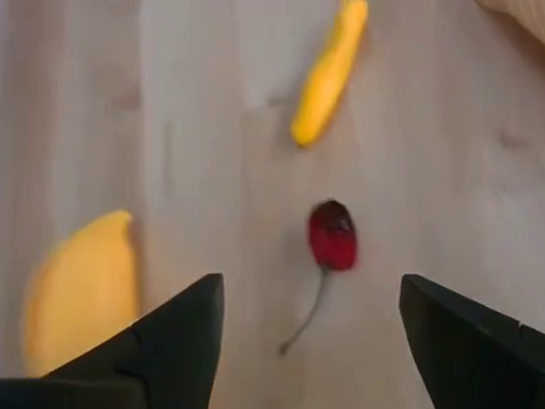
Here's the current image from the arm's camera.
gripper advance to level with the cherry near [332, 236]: 28 mm.
